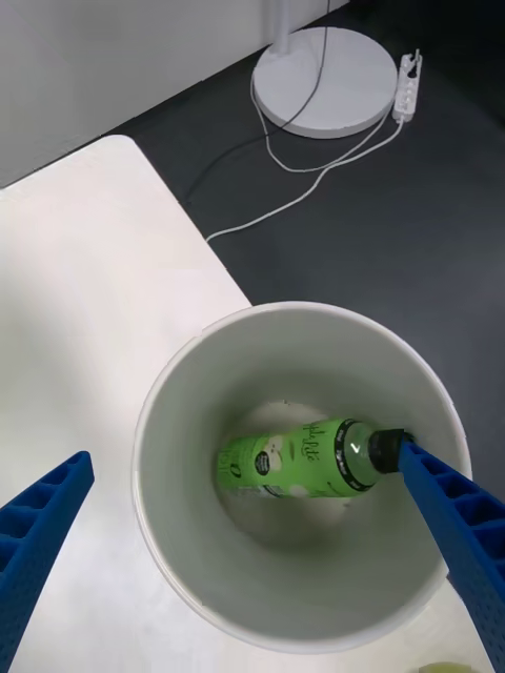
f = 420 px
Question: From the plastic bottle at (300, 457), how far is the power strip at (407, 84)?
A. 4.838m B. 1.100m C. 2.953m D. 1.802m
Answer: D

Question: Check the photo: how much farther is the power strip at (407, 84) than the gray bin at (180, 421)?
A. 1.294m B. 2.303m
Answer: A

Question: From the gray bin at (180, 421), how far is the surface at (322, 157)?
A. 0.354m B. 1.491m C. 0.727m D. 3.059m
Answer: B

